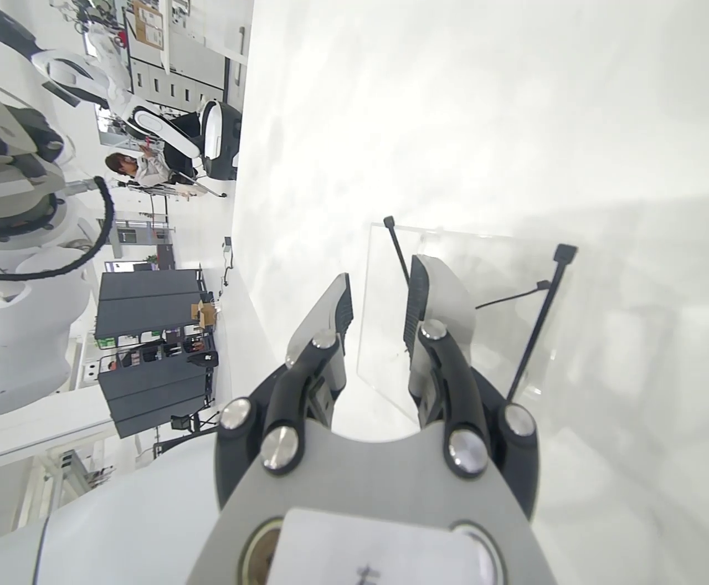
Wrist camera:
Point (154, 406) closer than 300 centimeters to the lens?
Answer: No
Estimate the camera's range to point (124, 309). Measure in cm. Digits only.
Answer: 411.1
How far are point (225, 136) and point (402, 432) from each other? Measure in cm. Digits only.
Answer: 289.9
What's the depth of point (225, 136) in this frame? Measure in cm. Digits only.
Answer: 229.0
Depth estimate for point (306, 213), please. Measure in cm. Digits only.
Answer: 27.8
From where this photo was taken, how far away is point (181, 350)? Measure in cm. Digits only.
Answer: 445.2
